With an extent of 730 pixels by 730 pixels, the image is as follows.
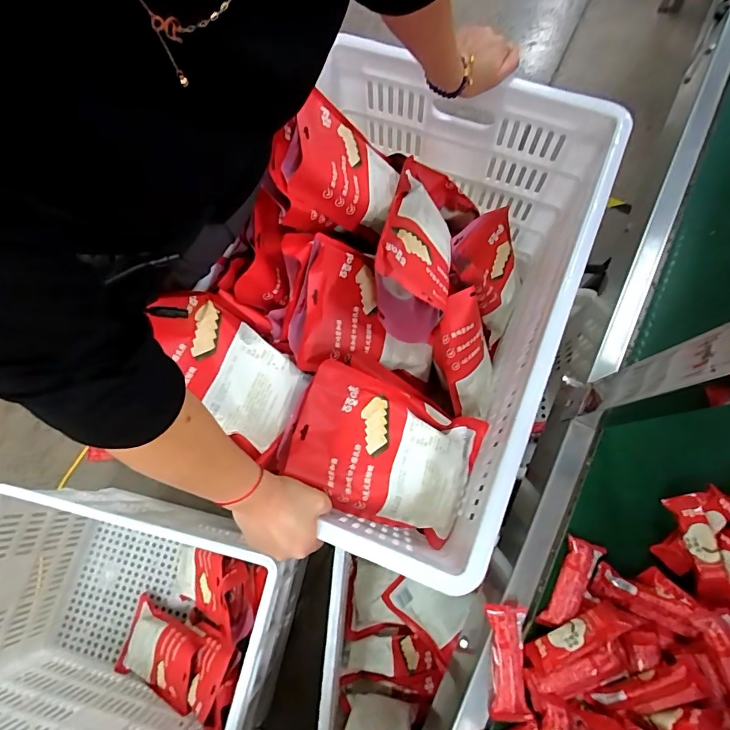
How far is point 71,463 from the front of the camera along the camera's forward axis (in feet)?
4.41

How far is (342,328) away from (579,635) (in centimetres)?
50.8

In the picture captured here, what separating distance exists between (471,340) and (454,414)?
0.423 feet

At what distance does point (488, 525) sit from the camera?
493 millimetres

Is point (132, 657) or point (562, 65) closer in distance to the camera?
point (132, 657)

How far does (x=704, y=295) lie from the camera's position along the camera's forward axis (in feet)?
1.99

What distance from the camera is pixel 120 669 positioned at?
1139mm

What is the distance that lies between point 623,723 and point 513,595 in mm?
174

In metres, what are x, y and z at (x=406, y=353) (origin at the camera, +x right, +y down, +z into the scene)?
(0.063, -0.018, 0.680)

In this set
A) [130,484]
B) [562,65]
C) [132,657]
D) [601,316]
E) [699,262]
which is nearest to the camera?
[699,262]

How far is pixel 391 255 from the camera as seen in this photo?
0.59 meters

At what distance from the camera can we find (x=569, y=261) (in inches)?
22.56

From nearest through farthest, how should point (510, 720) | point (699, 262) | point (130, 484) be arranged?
point (510, 720)
point (699, 262)
point (130, 484)

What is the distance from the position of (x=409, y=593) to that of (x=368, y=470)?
534 mm

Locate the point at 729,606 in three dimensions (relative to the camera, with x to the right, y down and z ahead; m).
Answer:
(0.492, 0.326, 0.596)

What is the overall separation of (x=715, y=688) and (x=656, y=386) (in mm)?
418

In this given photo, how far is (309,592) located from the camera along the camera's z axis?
1170mm

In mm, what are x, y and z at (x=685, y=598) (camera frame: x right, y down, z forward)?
(435, 317, 598)

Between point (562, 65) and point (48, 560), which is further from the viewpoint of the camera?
point (562, 65)

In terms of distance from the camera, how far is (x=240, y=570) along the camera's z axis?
40.99 inches

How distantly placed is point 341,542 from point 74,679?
1068 millimetres

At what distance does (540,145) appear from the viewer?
686mm

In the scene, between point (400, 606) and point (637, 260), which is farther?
point (400, 606)
